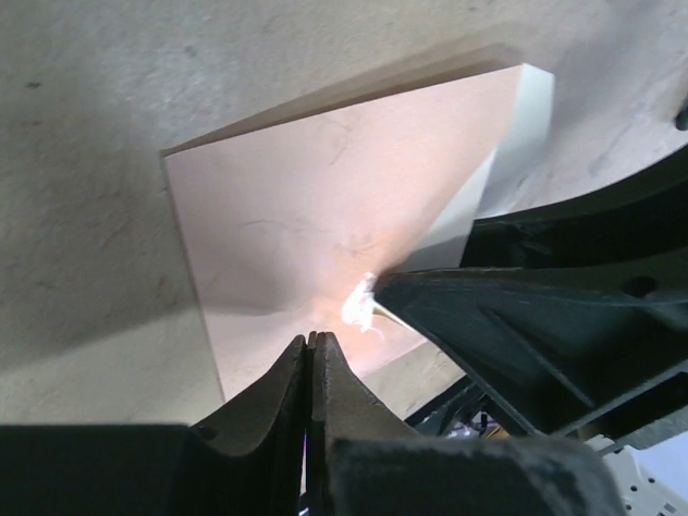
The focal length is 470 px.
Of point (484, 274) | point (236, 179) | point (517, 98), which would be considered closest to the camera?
point (236, 179)

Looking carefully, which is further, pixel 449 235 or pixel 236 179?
pixel 449 235

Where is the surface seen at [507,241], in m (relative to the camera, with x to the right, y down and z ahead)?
(0.063, -0.006, 0.181)

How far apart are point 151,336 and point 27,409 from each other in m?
0.035

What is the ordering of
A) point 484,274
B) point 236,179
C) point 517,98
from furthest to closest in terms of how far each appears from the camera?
1. point 517,98
2. point 484,274
3. point 236,179

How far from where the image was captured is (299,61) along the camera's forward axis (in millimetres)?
109

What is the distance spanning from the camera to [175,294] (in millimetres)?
130

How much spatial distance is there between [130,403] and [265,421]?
0.300 feet

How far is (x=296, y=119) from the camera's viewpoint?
0.120 metres

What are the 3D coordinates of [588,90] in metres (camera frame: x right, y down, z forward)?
(0.121, -0.082, 0.230)

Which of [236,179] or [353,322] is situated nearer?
[236,179]

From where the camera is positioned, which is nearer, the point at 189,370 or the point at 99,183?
the point at 99,183

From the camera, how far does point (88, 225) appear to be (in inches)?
3.94

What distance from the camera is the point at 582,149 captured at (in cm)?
28.1

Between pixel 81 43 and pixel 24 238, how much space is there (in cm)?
4.1

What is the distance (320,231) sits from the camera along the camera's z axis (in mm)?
150

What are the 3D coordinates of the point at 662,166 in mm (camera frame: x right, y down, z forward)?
(112, -32, 163)

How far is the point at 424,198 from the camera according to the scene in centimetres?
17.2

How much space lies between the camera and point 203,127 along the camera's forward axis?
104 mm

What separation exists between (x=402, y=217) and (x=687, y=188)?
0.309 ft

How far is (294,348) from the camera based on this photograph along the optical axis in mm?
125

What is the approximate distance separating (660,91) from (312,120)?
0.977 ft

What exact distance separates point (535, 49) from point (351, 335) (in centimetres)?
13.3
